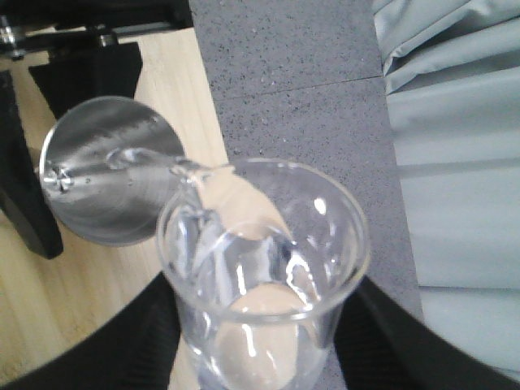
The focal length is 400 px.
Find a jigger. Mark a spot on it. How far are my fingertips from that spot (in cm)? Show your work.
Where the fingertips would meet: at (265, 294), depth ~ 11.7 cm
Jigger: at (109, 170), depth ~ 12.7 cm
Forward = object depth - fingertip depth = 12.7 - 11.7 = 1.0 cm
Right of the fingertips ~ -5.0 cm
Down from the fingertips ~ -3.7 cm
Straight-line distance = sqrt(forward**2 + right**2 + down**2) = sqrt(1.0**2 + (-5.0)**2 + (-3.7)**2) = 6.3 cm
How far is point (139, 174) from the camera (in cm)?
13.2
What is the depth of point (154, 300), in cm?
9.2
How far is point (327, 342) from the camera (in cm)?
12.5
